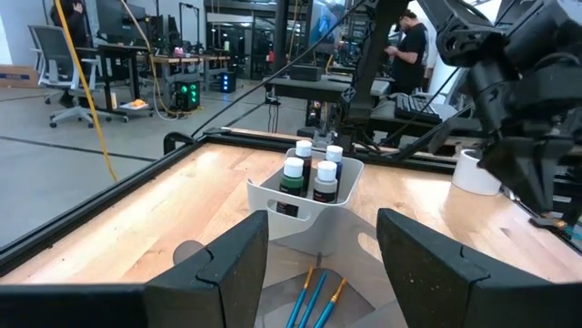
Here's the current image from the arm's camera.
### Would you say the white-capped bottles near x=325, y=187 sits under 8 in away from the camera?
no

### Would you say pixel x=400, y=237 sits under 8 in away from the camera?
yes

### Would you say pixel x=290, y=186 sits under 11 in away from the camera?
no

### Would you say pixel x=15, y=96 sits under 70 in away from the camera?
no

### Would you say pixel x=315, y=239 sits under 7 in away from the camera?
no

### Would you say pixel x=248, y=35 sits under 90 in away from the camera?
no

